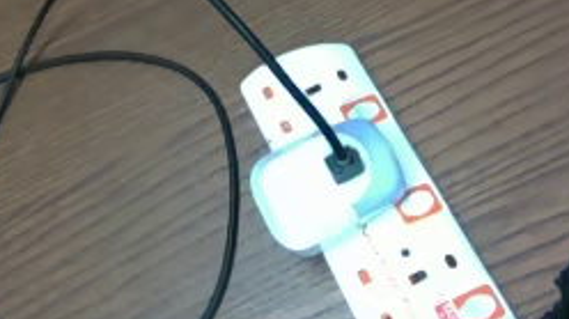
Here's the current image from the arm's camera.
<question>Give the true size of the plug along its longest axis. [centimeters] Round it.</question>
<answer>Estimated 7 cm.</answer>
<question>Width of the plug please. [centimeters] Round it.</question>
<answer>Around 5 cm, I'd say.</answer>
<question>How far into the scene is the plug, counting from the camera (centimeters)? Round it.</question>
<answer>About 35 cm from the camera.</answer>
